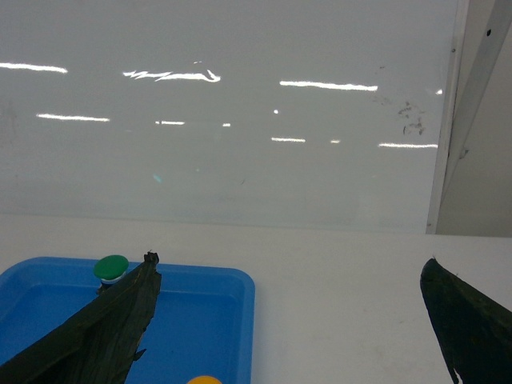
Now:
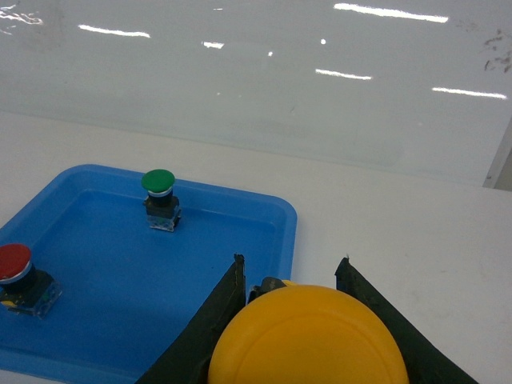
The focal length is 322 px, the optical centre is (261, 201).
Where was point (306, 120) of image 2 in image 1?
[257, 190]
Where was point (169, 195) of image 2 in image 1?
[123, 280]
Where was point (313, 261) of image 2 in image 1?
[275, 330]
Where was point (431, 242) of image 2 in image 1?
[387, 294]
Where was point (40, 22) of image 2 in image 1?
out of view
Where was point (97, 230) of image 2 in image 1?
[46, 327]
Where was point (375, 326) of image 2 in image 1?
on the gripper
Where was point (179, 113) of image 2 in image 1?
[134, 194]
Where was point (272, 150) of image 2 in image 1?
[228, 220]
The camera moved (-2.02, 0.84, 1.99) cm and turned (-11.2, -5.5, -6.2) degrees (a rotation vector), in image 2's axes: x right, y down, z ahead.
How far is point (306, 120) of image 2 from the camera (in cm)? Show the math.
In image 1: (257, 190)
Lens distortion: small
Without the rotation = (257, 190) rotated by (11.2, 5.5, 6.2) degrees = (293, 127)
Shift in x = 293 - 306 = -13 px
Pixels from centre = 293 - 261 = 32 px
Depth = (focal length * move right - pixels from centre * move ahead) / shift = (322 * (-2.02) - 32 * 1.99) / (-13) = (-650.44 - 63.68) / (-13) = -714.12 / (-13) = 54.9 cm
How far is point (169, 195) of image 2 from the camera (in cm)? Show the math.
In image 1: (123, 280)
Lens distortion: small
Without the rotation = (123, 280) rotated by (11.2, 5.5, 6.2) degrees = (157, 201)
Shift in x = 157 - 169 = -12 px
Pixels from centre = 157 - 261 = -104 px
Depth = (focal length * move right - pixels from centre * move ahead) / shift = (322 * (-2.02) - (-104) * 1.99) / (-12) = (-650.44 - (-206.96)) / (-12) = -443.48 / (-12) = 37.0 cm
